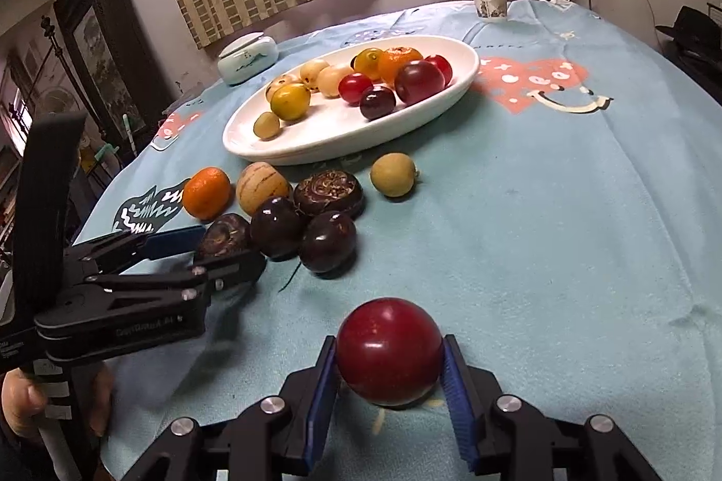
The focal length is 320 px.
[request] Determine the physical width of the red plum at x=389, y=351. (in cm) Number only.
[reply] 4
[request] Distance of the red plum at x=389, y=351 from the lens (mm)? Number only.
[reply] 98
